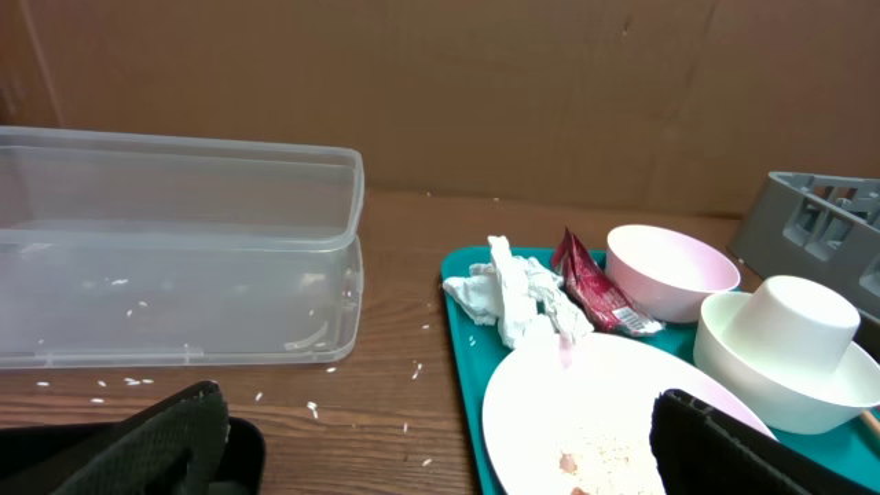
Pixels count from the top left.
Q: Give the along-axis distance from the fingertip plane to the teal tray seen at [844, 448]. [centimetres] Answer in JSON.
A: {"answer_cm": 14.5}
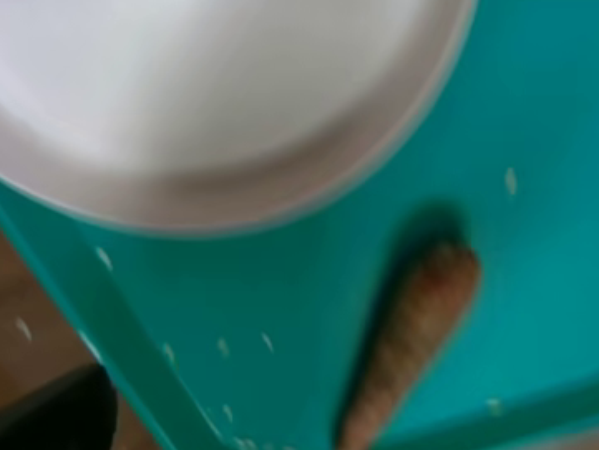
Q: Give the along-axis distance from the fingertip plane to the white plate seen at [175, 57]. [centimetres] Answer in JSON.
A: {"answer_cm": 10.2}
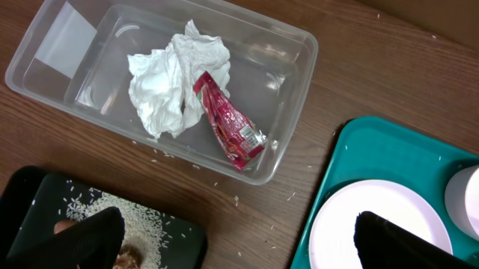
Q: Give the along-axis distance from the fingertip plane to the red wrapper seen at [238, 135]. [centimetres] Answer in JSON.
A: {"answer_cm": 23.8}
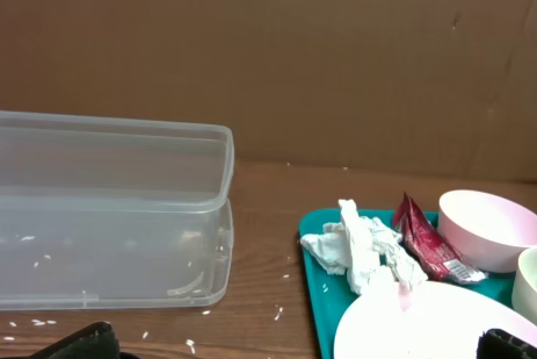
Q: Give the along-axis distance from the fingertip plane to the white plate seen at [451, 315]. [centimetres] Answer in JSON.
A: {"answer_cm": 17.9}
